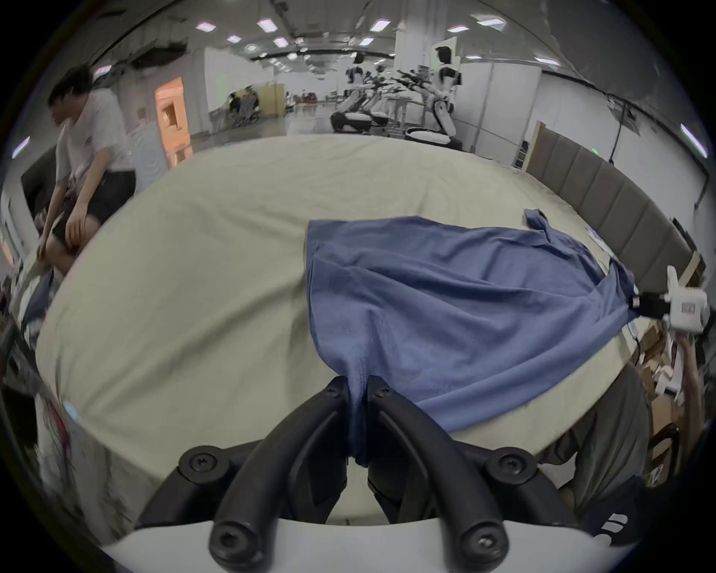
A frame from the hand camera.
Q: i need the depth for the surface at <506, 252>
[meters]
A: 0.270 m or so.
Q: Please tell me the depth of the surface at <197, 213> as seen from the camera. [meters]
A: 0.308 m.
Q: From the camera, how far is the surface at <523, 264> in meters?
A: Somewhere near 0.254 m.
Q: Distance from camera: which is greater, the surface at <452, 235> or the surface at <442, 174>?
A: The surface at <442, 174> is farther.
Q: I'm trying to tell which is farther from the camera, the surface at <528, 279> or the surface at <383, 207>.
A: The surface at <383, 207> is further away.
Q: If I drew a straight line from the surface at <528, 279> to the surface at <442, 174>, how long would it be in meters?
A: My estimate is 0.409 m.
